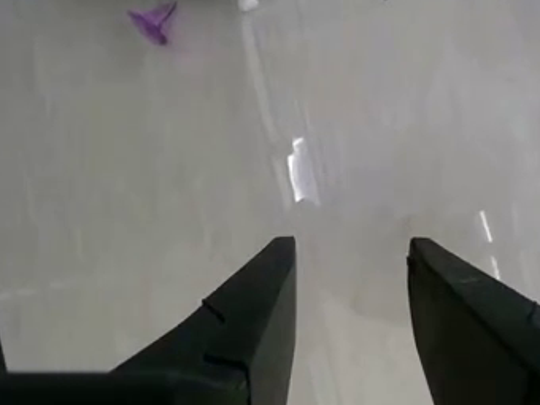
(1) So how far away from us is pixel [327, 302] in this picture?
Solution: 243 millimetres, roughly.
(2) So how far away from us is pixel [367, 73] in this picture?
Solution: 238 millimetres, roughly.
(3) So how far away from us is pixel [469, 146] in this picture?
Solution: 231 millimetres, roughly.
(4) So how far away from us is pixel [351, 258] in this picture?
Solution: 241 millimetres, roughly.
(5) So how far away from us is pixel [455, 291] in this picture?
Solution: 79 millimetres, roughly.
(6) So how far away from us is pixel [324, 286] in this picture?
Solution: 243 millimetres, roughly.
